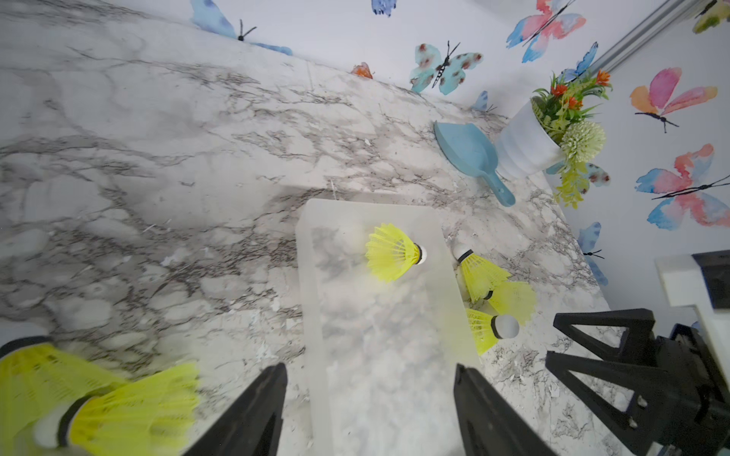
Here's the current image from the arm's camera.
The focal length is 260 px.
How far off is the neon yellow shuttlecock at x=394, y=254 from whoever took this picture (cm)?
29.4

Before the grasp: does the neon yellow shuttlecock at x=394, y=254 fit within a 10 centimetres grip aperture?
yes

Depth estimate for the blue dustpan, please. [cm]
52.0

